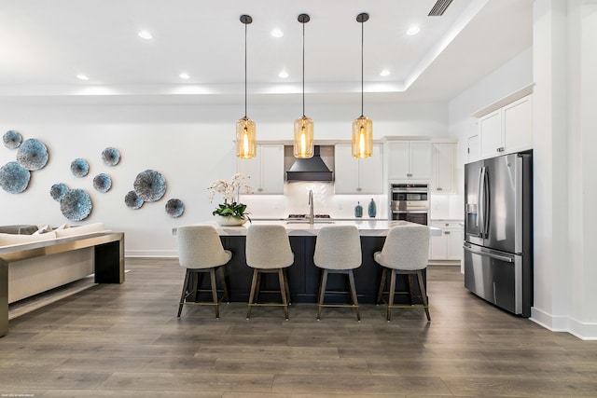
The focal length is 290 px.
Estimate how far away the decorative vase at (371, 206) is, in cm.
576.6
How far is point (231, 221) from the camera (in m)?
3.488
